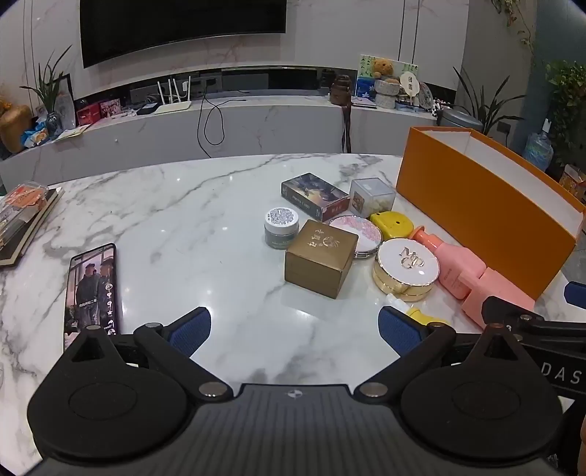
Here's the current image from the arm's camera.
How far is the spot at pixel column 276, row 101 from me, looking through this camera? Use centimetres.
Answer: It's 131 centimetres away.
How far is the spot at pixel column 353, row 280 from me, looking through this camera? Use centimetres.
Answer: It's 29 centimetres away.
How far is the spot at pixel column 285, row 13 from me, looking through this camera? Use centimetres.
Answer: It's 102 centimetres away.
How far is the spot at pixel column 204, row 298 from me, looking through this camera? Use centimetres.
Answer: It's 27 centimetres away.
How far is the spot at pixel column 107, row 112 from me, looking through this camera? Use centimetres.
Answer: It's 129 centimetres away.
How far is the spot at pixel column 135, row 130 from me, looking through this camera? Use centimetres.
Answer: It's 120 centimetres away.
